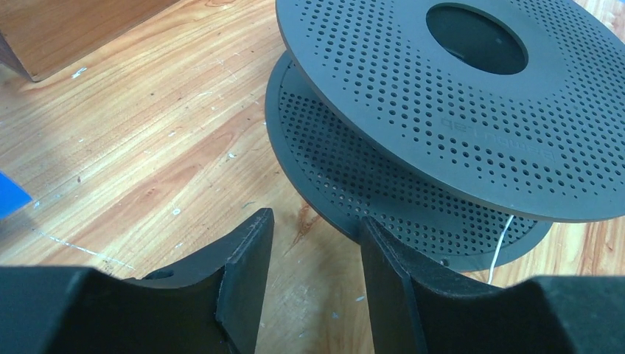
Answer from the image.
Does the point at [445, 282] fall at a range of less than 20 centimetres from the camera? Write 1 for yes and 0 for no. 1
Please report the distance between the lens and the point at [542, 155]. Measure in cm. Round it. I'd estimate 12 centimetres.
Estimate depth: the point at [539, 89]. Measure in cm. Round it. The point at [539, 89] sits about 14 centimetres away.
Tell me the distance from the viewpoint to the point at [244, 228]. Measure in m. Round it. Roughly 0.12 metres from the viewpoint.
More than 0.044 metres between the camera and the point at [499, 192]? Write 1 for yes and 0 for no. 1
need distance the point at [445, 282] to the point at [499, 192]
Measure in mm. Best guess: 46 millimetres.
